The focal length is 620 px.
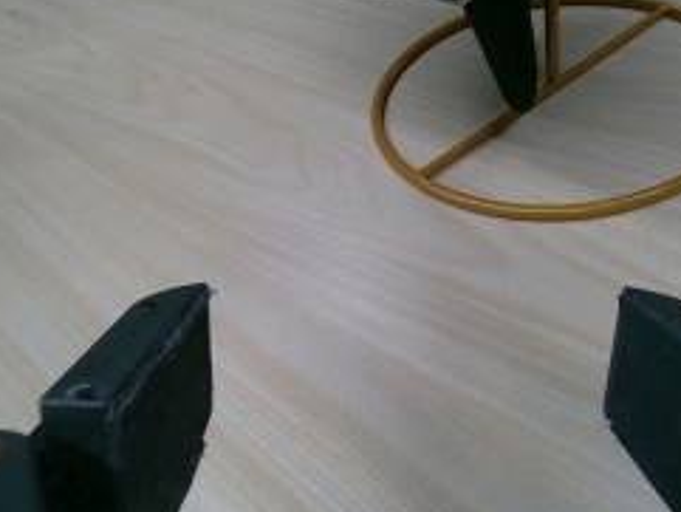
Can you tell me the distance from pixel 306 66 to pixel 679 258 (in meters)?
0.21

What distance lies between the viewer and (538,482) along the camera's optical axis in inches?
6.38

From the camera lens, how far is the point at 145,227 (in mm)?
275

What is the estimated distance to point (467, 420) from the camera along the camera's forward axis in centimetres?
17.9

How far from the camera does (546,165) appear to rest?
0.789ft

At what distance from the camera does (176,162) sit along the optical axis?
30.4 centimetres

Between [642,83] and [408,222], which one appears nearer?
[408,222]

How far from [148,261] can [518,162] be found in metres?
0.16

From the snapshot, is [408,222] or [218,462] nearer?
[218,462]

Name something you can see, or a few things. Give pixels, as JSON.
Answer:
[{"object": "ring", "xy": [569, 199]}]

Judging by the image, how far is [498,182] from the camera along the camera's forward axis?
240 mm

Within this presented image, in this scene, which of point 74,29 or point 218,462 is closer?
point 218,462

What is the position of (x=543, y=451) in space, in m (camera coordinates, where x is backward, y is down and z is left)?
(-0.167, 0.054, -0.056)

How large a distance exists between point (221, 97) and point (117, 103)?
69 millimetres

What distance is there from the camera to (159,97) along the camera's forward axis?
1.151 feet

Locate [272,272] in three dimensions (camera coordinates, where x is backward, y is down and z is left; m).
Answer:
(-0.238, 0.007, 0.026)

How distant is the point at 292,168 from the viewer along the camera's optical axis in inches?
10.97

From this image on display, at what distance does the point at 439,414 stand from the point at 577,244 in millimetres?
79
